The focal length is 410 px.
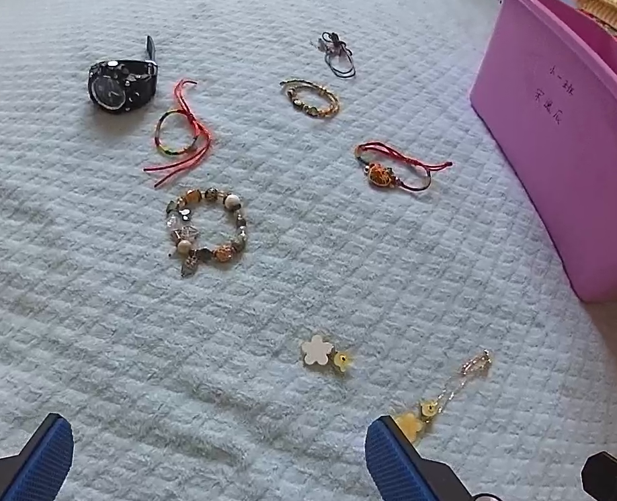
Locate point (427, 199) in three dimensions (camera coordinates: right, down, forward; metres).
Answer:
(0.109, -0.048, 0.364)

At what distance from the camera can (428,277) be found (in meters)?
0.318

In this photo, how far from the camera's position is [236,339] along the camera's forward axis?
0.841 ft

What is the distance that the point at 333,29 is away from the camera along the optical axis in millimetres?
512

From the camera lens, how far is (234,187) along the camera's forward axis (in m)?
0.322

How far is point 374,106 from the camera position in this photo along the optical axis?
42.6cm

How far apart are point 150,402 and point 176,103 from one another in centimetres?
27.8

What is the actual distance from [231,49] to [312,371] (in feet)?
1.229

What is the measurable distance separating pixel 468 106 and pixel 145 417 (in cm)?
50.3

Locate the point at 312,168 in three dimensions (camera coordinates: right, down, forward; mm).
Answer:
(5, -69, 348)

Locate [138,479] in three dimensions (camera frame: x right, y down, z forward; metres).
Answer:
(-0.093, 0.131, 0.194)

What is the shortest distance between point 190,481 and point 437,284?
0.230 m

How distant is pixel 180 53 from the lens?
42.1 centimetres

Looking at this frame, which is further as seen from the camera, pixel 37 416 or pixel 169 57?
pixel 169 57

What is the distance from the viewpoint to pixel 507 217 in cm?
37.6

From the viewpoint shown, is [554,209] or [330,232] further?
[554,209]

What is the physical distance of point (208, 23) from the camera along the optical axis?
465mm

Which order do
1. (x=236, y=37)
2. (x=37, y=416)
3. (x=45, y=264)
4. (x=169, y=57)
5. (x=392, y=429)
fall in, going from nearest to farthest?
(x=392, y=429) < (x=37, y=416) < (x=45, y=264) < (x=169, y=57) < (x=236, y=37)

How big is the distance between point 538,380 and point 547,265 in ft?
0.408

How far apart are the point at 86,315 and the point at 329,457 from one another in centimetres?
18.1

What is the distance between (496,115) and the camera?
0.444 meters

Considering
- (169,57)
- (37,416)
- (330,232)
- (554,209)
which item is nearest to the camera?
(37,416)

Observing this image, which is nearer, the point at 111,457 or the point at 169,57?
the point at 111,457
